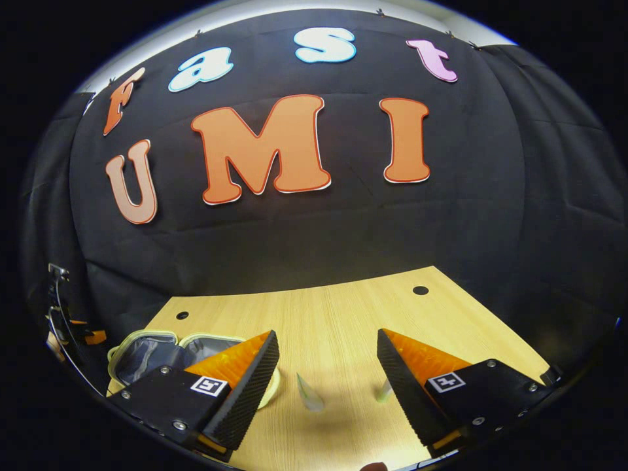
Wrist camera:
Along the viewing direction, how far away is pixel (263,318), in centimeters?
Roughly 56.8 centimeters.
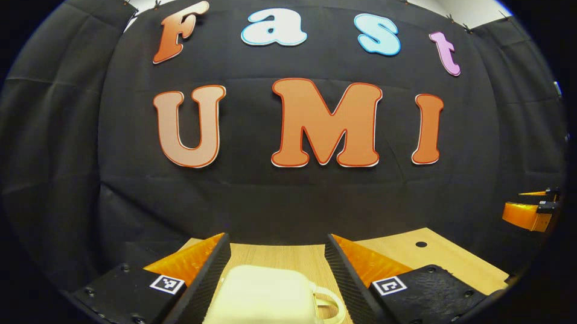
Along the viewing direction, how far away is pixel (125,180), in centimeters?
Roughly 65.9 centimeters.
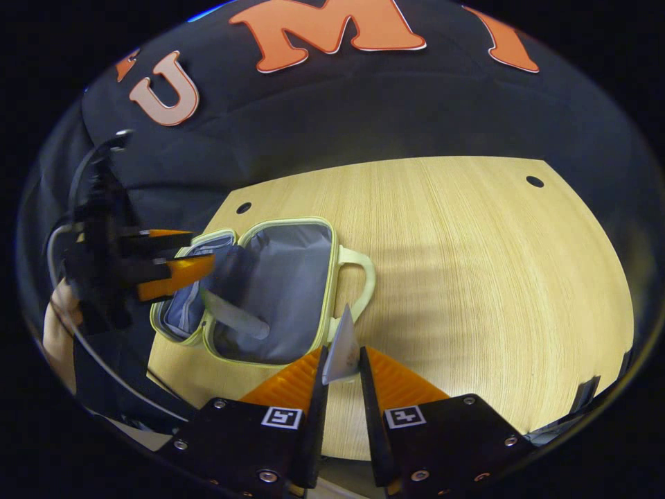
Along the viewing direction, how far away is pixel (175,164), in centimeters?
Roughly 56.8 centimeters.
